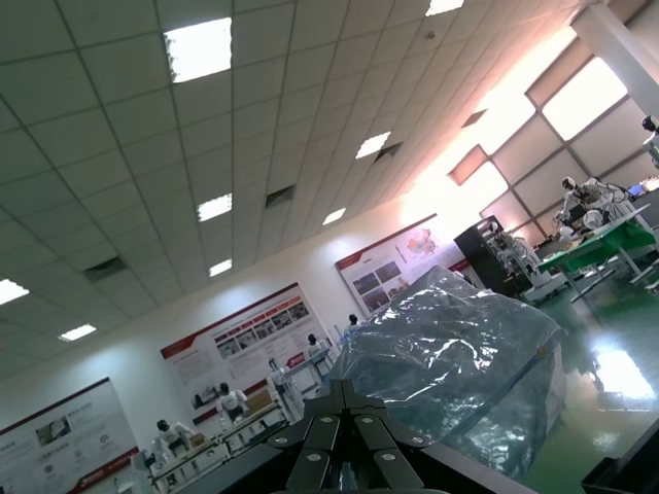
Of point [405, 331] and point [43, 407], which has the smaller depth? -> point [405, 331]
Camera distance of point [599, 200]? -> ~4.56 meters
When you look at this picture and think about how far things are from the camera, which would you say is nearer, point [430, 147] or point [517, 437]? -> point [517, 437]
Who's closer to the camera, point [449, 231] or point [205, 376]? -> point [205, 376]
